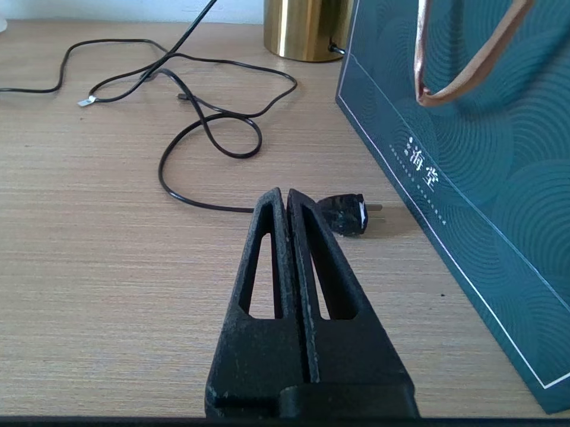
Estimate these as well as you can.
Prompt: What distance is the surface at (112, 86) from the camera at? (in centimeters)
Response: Its depth is about 40.0 centimeters.

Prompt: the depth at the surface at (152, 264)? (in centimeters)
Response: Close to 25.3 centimeters.

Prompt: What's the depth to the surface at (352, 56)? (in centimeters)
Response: Roughly 36.4 centimeters from the viewpoint.

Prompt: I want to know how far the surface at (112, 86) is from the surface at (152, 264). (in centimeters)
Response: roughly 24.5 centimeters

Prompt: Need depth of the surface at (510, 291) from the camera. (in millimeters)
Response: I'd estimate 221 millimeters.

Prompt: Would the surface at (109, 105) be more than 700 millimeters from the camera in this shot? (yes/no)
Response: No

